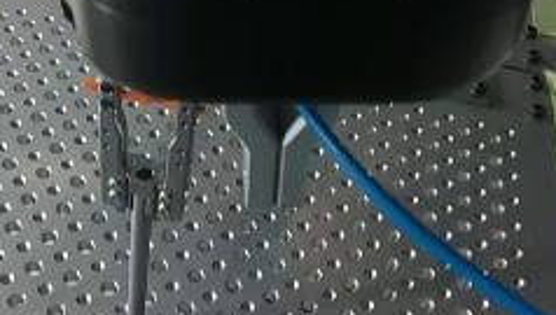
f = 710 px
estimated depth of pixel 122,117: 9 inches
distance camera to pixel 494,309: 15 inches
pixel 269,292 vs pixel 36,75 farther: Pixel 36,75
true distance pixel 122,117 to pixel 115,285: 6 inches
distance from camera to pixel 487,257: 16 inches
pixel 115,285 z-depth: 14 inches
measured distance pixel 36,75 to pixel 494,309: 12 inches
